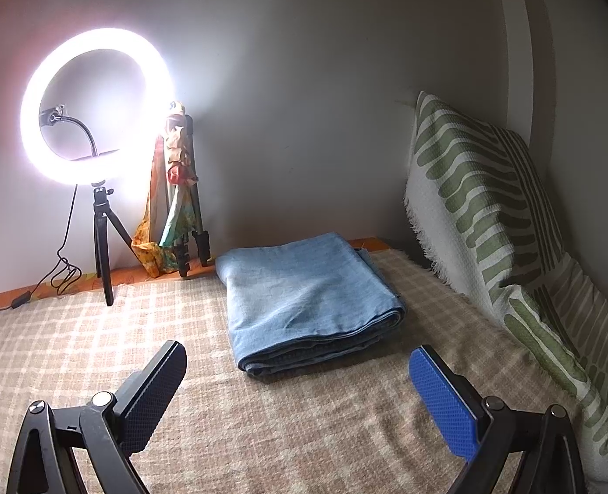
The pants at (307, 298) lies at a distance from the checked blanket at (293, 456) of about 21.4 centimetres.
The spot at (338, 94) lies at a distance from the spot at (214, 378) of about 58.4 centimetres.
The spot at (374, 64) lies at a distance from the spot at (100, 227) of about 67.9 centimetres.
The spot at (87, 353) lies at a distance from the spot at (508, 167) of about 103.4 centimetres.
